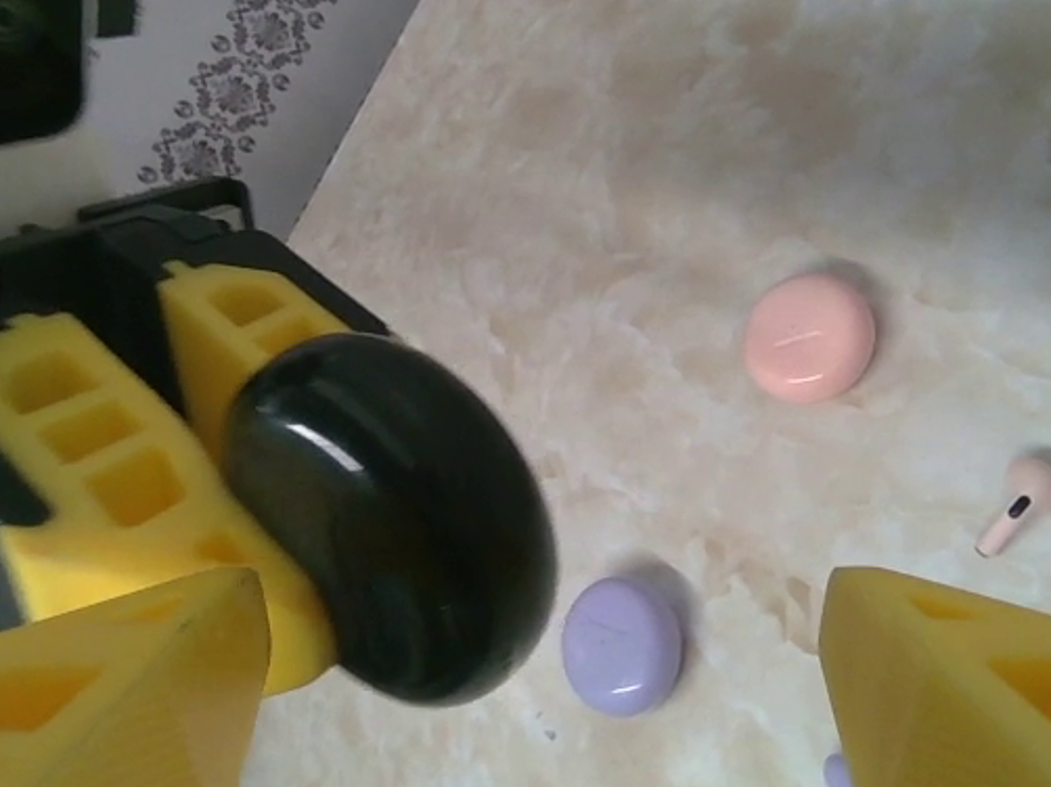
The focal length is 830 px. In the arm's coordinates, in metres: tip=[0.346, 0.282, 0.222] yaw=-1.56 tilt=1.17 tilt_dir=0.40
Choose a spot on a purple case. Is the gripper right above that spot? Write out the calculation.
Purple case: pixel (624, 643)
Spot straight below the gripper: (546, 608)
Offset right in the picture: about -0.125 m (measured in the arm's xy plane; from this camera angle, the point appears right of the landing spot)
Offset up in the picture: about 0.034 m (measured in the arm's xy plane; from this camera angle, the point appears below the landing spot)
Picture right, in the arm's axes = (cos(yaw), sin(yaw)) = (cos(-1.56), sin(-1.56)) = (0.011, -1.000)
Picture up, in the arm's axes = (-sin(yaw), cos(yaw)) = (1.000, 0.011)
Move = offset right * picture right + offset up * picture up = -0.125 * (0.011, -1.000) + 0.034 * (1.000, 0.011) = (0.033, 0.125) m
New position = tip + move = (0.346, 0.282) + (0.033, 0.125) = (0.379, 0.407) m
Length of the move = sqrt(0.033^2 + 0.125^2) = 0.129 m
Lined up (within 0.02 m)? 0.129 >= 0.02, so no
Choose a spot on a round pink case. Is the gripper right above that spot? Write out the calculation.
Round pink case: pixel (811, 338)
Spot straight below the gripper: (546, 608)
Offset right in the picture: about -0.032 m (measured in the arm's xy plane; from this camera angle, the point appears right of the landing spot)
Offset up in the picture: about 0.126 m
Picture right, in the arm's axes = (cos(yaw), sin(yaw)) = (cos(-1.56), sin(-1.56)) = (0.011, -1.000)
Picture up, in the arm's axes = (-sin(yaw), cos(yaw)) = (1.000, 0.011)
Move = offset right * picture right + offset up * picture up = -0.032 * (0.011, -1.000) + 0.126 * (1.000, 0.011) = (0.126, 0.033) m
New position = tip + move = (0.346, 0.282) + (0.126, 0.033) = (0.472, 0.315) m
Length of the move = sqrt(0.126^2 + 0.033^2) = 0.130 m
Lined up (within 0.02 m)? 0.130 >= 0.02, so no
